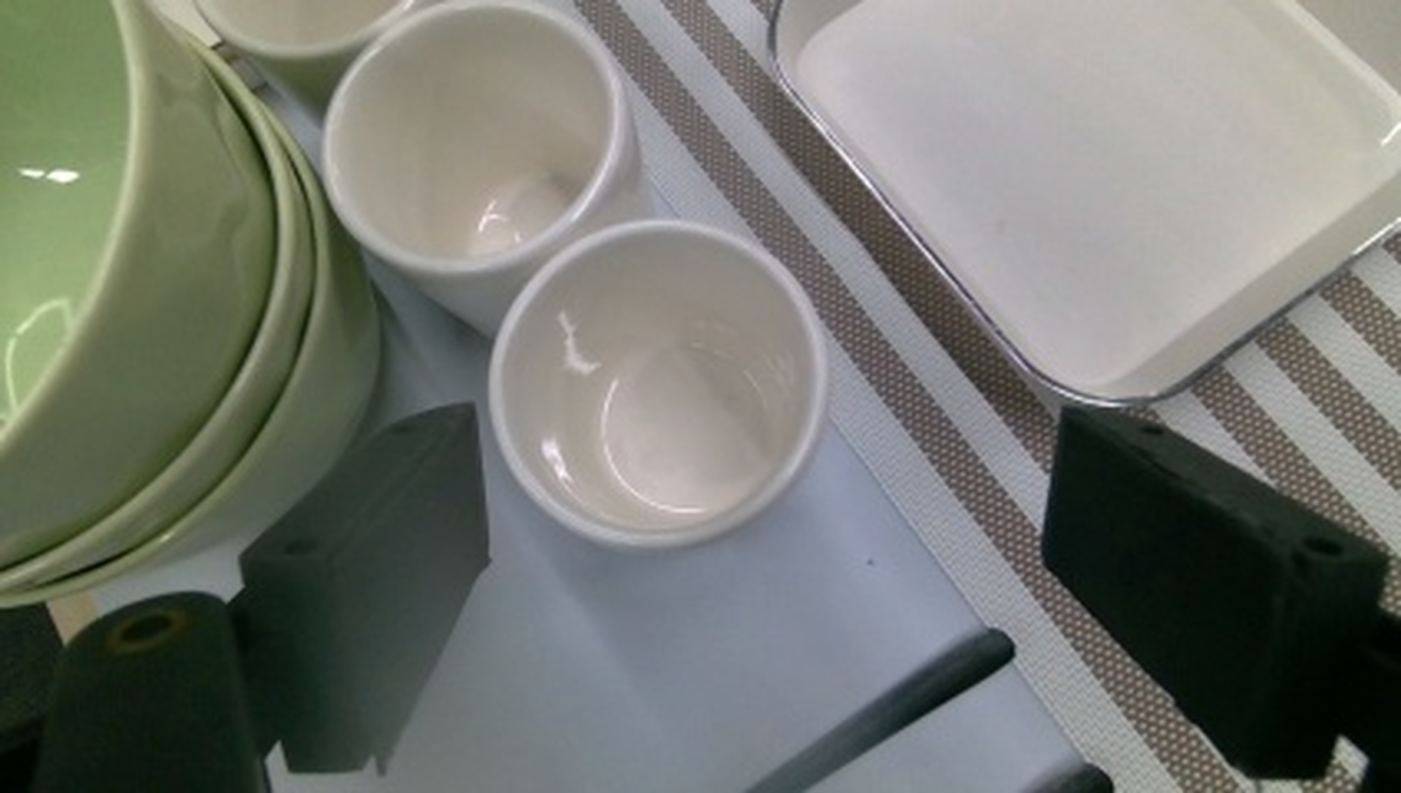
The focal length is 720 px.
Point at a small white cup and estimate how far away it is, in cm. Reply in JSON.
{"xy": [480, 147], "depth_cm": 18.8}
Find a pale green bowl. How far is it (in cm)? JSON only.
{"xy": [147, 256], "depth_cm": 10.4}
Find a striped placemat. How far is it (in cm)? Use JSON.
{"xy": [940, 417], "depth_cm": 19.4}
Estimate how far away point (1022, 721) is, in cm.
17.7
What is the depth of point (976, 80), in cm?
21.2
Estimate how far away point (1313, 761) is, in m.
0.06
